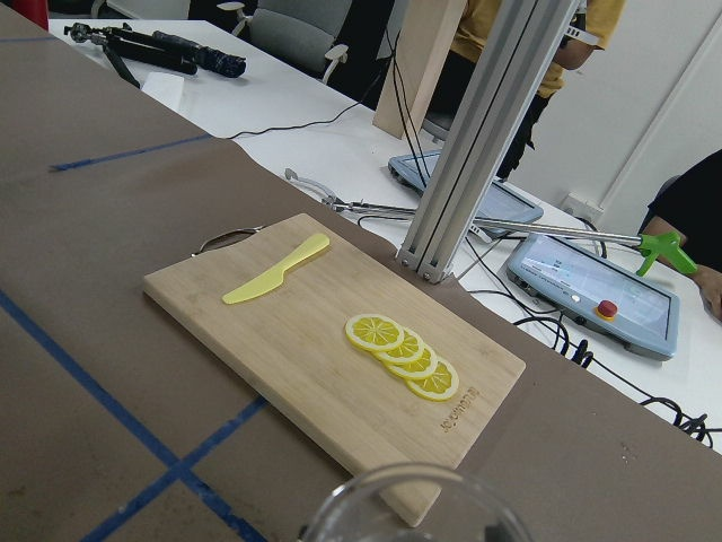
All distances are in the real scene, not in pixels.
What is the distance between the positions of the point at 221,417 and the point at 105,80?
0.682 meters

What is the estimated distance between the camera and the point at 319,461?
419 mm

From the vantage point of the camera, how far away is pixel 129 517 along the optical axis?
1.131 ft

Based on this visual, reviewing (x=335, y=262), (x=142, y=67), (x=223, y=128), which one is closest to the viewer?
(x=335, y=262)

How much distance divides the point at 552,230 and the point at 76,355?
838mm

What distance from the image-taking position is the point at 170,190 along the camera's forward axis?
25.98 inches

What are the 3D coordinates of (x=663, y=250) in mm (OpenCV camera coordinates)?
(586, -37, 1013)

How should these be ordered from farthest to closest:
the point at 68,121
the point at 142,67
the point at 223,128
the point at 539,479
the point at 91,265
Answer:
1. the point at 142,67
2. the point at 223,128
3. the point at 68,121
4. the point at 91,265
5. the point at 539,479

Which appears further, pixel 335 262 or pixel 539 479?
pixel 335 262

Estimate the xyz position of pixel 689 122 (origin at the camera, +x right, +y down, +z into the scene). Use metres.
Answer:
(1.304, -0.584, 2.071)

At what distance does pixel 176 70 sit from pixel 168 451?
1077 mm

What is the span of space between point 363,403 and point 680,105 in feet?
7.174

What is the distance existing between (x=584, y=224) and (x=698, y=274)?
258 millimetres

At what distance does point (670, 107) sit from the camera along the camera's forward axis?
2.082 metres

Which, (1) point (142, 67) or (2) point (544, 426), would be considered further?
(1) point (142, 67)

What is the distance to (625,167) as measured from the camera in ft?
7.376

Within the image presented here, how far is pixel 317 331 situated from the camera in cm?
51.1

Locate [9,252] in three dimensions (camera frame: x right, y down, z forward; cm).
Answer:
(-34.0, -1.6, 50.1)

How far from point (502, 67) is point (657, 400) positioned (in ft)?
1.461

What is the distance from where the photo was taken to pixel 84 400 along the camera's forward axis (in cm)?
40.2

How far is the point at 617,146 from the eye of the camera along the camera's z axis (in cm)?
224.1

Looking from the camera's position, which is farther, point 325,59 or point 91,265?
point 325,59

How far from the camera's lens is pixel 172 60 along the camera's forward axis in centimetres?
121.6
